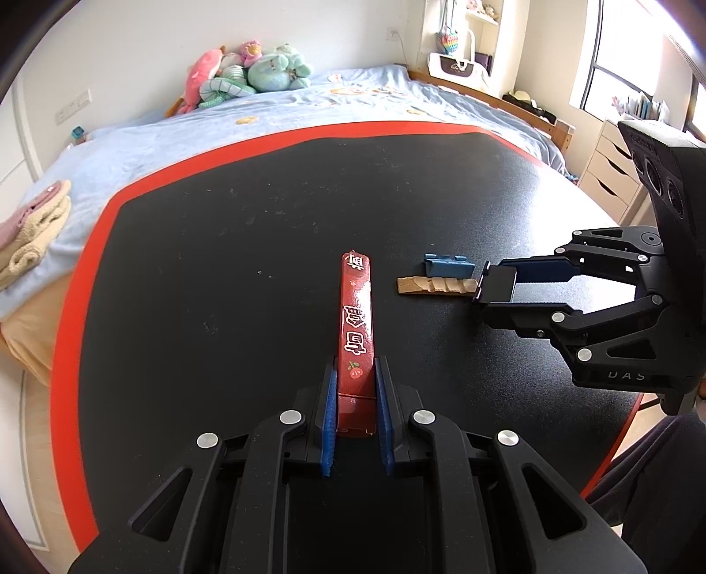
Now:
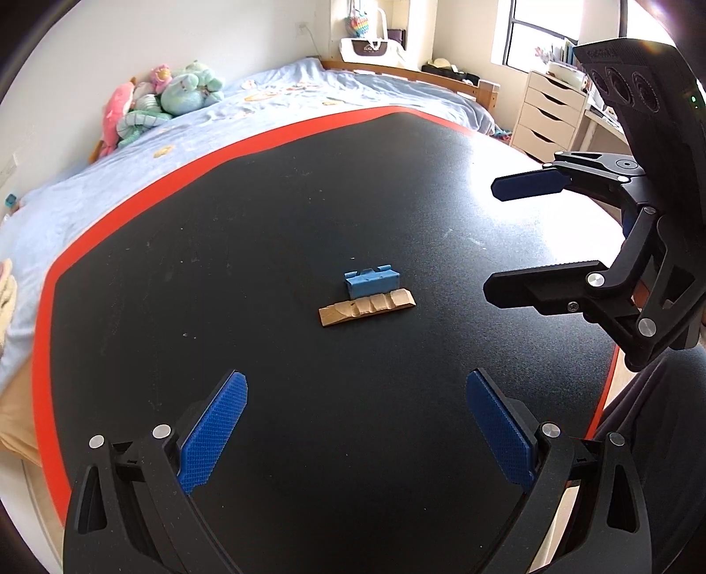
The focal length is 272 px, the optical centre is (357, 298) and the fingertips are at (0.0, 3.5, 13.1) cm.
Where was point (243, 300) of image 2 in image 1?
[326, 256]
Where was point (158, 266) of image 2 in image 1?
[239, 210]
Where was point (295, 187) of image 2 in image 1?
[384, 175]
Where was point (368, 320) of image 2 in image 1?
[440, 298]
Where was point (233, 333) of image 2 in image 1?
[311, 281]
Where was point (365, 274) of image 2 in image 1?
[443, 259]
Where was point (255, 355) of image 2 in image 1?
[330, 304]
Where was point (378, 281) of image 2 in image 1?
[456, 265]
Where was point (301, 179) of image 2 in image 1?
[390, 169]
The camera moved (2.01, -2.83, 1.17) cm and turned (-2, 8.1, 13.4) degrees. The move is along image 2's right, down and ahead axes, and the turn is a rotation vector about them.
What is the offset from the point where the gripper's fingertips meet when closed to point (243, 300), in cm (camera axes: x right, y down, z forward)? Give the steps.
In image 1: (326, 256)
Lens distortion: small
With the camera's turn undone = (326, 256) rotated by (2, -8.1, -13.4) degrees = (276, 258)
Shift in y = 258 - 300 = -42 px
Pixels from centre = 258 - 298 = -40 px
Depth = (focal length × move down - pixels from centre × move ahead) / shift = (272 × (-2.83) - (-40) × 1.17) / (-42) = (-769.76 - (-46.8)) / (-42) = -722.96 / (-42) = 17.2 cm
Right of the camera ≈ -7.6 cm
Down from the camera ≈ 0.2 cm
Offset = (right, down, depth) - fingertips = (-7.6, 0.2, 17.2) - (0.0, 3.5, 13.1) = (-7.6, -3.3, 4.1) cm
Would the fingertips close on that exact spot? no
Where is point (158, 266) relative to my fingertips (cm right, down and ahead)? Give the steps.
In image 1: (239, 210)
Lens distortion: large, but it mostly cancels out here
With the camera's turn undone = (239, 210) rotated by (2, -8.1, -13.4) degrees = (168, 229)
Shift in y = 229 - 266 = -37 px
Pixels from centre = 229 - 298 = -69 px
Depth = (focal length × move down - pixels from centre × move ahead) / shift = (272 × (-2.83) - (-69) × 1.17) / (-37) = (-769.76 - (-80.73)) / (-37) = -689.03 / (-37) = 18.6 cm
Right of the camera ≈ -17.0 cm
Down from the camera ≈ -2.7 cm
Offset = (right, down, depth) - fingertips = (-17.0, -2.7, 18.6) - (0.0, 3.5, 13.1) = (-17.0, -6.2, 5.5) cm
Would the fingertips close on that exact spot? no
